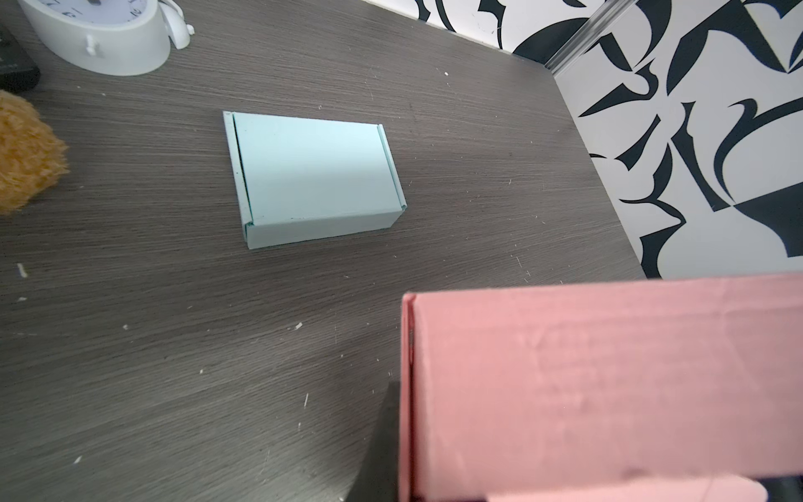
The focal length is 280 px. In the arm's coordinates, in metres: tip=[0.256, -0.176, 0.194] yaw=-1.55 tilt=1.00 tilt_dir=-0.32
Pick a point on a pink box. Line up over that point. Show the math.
Pink box: pixel (623, 385)
Going straight down, the gripper lands at: (409, 401)
Offset right in the picture ~ 0.022 m
Offset up in the picture ~ 0.005 m
Picture right, in the arm's axes = (cos(yaw), sin(yaw)) = (cos(-1.55), sin(-1.55)) = (0.021, -1.000)
Picture up, in the arm's axes = (-sin(yaw), cos(yaw)) = (1.000, 0.021)
Move = offset right * picture right + offset up * picture up = 0.022 * (0.021, -1.000) + 0.005 * (1.000, 0.021) = (0.005, -0.022) m
Goal = tip + move = (0.256, -0.176) + (0.005, -0.022) = (0.261, -0.198) m
Distance to move = sqrt(0.005**2 + (-0.022)**2) = 0.023 m
Lined up to begin with (within 0.02 m)? 0.023 >= 0.02, so no
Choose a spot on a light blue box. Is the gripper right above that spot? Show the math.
Light blue box: pixel (316, 178)
Going straight down, the gripper lands at: (409, 401)
Offset right in the picture ~ -0.026 m
Offset up in the picture ~ 0.169 m
Picture right, in the arm's axes = (cos(yaw), sin(yaw)) = (cos(-1.55), sin(-1.55)) = (0.021, -1.000)
Picture up, in the arm's axes = (-sin(yaw), cos(yaw)) = (1.000, 0.021)
Move = offset right * picture right + offset up * picture up = -0.026 * (0.021, -1.000) + 0.169 * (1.000, 0.021) = (0.168, 0.030) m
Goal = tip + move = (0.256, -0.176) + (0.168, 0.030) = (0.424, -0.146) m
Distance to move = sqrt(0.168**2 + 0.030**2) = 0.171 m
Lined up (within 0.02 m)? 0.171 >= 0.02, so no
